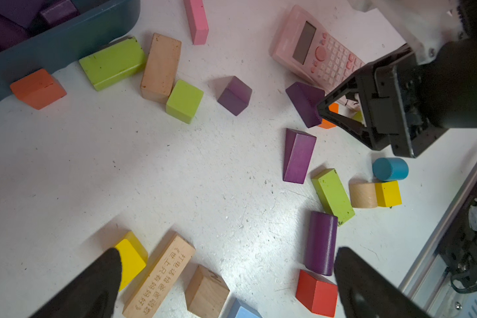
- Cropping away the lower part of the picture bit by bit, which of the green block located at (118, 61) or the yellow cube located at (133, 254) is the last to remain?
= the green block
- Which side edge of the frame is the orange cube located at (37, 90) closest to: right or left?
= left
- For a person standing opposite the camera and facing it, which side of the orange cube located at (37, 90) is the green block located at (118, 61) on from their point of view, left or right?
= left
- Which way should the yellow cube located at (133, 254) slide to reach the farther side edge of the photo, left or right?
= right
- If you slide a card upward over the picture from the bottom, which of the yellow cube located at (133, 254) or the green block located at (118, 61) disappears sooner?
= the yellow cube
